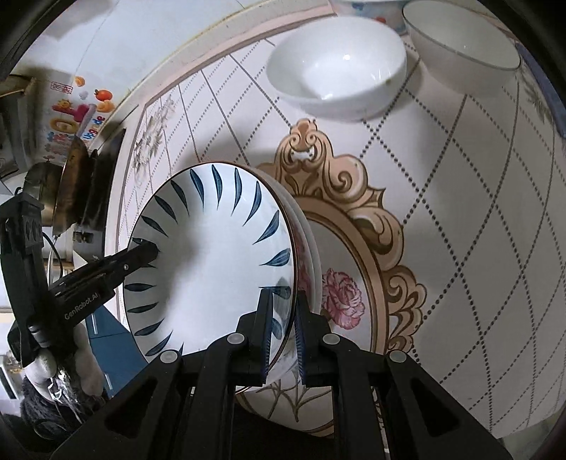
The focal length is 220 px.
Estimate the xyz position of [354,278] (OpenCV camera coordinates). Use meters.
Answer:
(0.055, 0.029, 0.159)

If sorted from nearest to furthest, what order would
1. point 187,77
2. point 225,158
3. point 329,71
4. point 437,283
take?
point 437,283, point 329,71, point 225,158, point 187,77

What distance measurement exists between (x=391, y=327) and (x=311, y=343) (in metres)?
0.10

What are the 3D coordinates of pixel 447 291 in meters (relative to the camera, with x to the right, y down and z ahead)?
(0.121, 0.037, 0.123)

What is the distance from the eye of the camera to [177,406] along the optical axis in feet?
0.17

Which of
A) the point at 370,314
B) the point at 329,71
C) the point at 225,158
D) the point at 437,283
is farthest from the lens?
the point at 225,158

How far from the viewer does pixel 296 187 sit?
0.609 feet

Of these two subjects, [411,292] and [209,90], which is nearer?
[411,292]

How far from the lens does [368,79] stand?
0.15 m

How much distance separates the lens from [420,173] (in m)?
0.14

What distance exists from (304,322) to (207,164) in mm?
137

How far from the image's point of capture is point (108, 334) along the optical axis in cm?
90.1

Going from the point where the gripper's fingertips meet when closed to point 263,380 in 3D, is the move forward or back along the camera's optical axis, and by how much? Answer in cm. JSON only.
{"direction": "back", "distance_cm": 6.3}

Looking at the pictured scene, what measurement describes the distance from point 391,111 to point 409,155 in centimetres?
4.4

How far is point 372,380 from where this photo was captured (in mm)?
62

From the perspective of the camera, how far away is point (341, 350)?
0.230ft

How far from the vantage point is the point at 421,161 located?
0.446ft

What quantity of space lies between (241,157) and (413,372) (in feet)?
0.74

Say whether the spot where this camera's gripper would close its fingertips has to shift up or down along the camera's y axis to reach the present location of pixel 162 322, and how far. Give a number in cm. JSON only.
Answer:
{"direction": "down", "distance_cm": 4.7}

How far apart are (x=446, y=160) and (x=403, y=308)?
0.392 ft

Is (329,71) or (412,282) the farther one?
(329,71)

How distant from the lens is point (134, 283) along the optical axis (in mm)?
181

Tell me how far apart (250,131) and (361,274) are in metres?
0.18

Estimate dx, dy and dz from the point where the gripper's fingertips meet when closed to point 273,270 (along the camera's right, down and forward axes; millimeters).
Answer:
(-6, -15, 23)

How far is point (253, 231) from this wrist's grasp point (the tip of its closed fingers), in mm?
57

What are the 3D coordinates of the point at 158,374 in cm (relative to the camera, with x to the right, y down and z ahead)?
(-4.1, 4.5, 5.4)

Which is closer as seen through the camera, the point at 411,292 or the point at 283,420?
the point at 411,292
